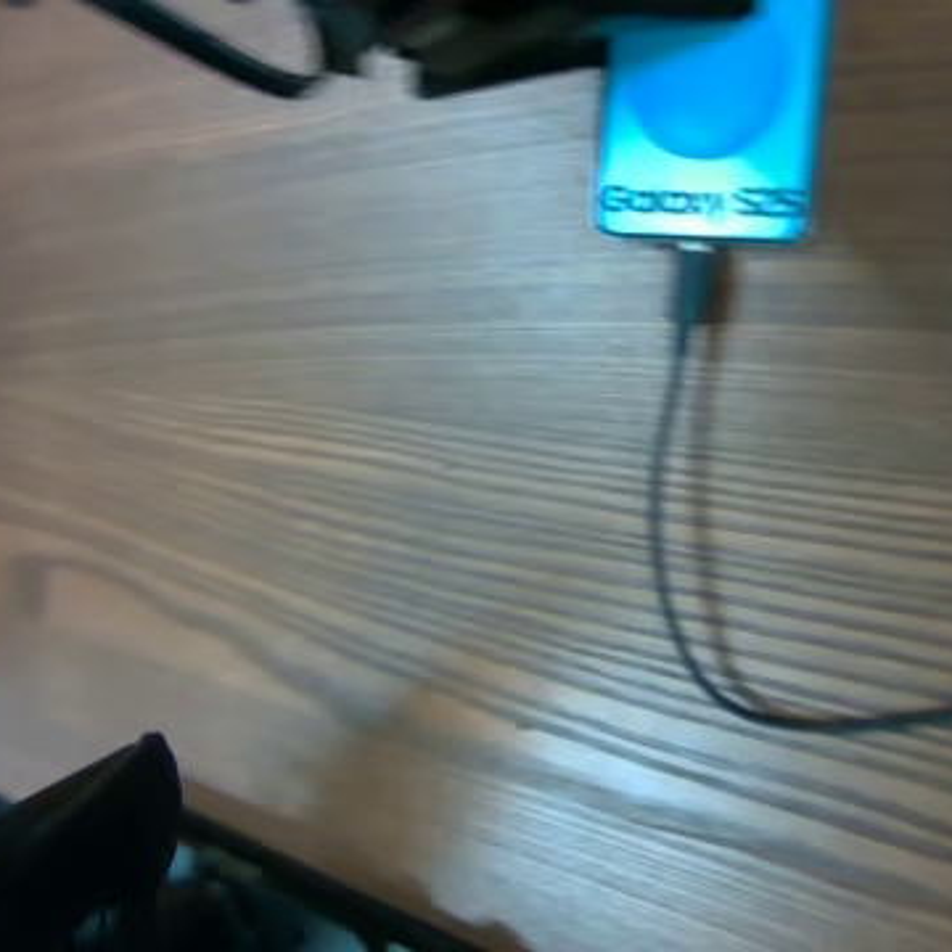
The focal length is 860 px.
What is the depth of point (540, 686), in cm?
34.5
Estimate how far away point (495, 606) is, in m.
0.353
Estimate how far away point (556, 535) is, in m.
0.334
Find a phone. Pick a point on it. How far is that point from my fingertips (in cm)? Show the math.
Where the fingertips would meet: pixel (590, 788), depth: about 9.5 cm
Phone: pixel (715, 83), depth: about 26.9 cm
Forward = object depth - fingertip depth = 26.9 - 9.5 = 17.4 cm
Right of the fingertips: about 3.9 cm
Down from the fingertips: about -15.7 cm
Total distance = sqrt(forward^2 + right^2 + down^2) = sqrt(17.4^2 + 3.9^2 + (-15.7)^2) = 23.8 cm
